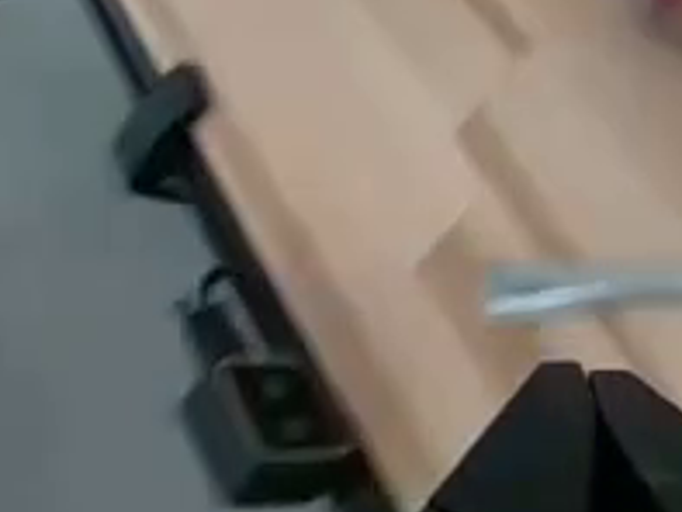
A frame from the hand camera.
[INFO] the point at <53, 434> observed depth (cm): 193.5
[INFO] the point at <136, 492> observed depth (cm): 176.5
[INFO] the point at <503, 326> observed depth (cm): 37.9
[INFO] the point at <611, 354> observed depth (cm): 34.9
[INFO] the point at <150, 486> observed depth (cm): 174.9
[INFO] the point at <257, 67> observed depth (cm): 48.3
